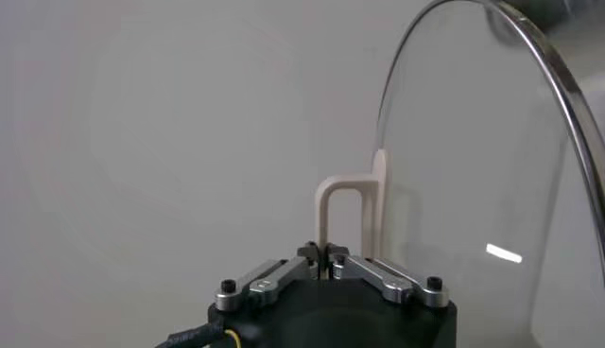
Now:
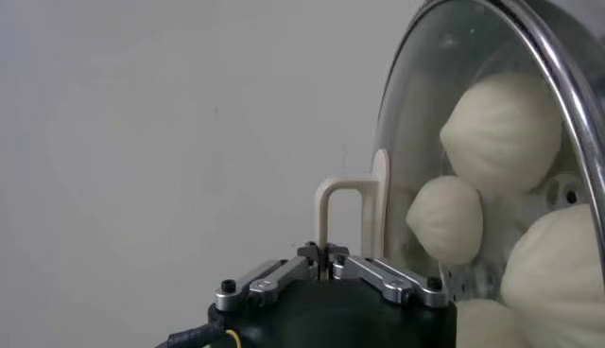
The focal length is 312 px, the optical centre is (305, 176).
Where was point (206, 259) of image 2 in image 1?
[283, 59]
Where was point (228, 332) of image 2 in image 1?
on the gripper
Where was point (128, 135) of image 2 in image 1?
out of view
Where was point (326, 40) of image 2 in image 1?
out of view
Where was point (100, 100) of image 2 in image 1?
out of view
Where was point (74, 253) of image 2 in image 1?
[160, 53]
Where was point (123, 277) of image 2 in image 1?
[204, 77]
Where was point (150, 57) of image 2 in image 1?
out of view
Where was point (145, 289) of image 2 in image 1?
[224, 89]
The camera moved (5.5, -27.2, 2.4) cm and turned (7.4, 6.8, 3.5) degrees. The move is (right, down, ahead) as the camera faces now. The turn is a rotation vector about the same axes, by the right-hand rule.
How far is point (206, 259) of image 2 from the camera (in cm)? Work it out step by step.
Match in image 1: (283, 59)
Lens distortion: small
With the camera's turn undone = (283, 59) rotated by (-7.4, -6.8, -3.5) degrees = (241, 104)
Shift in y = 104 - 259 = -155 px
Pixels from centre = 104 - 176 = -72 px
Depth = (focal length * move down - pixels from centre * move ahead) / shift = (312 * (-27.2) - (-72) * 2.4) / (-155) = (-8486.4 - (-172.8)) / (-155) = -8313.6 / (-155) = 53.6 cm
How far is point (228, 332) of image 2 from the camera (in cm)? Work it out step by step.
Match in image 1: it moves with the camera, so can't triangulate
Depth: about 13.4 cm
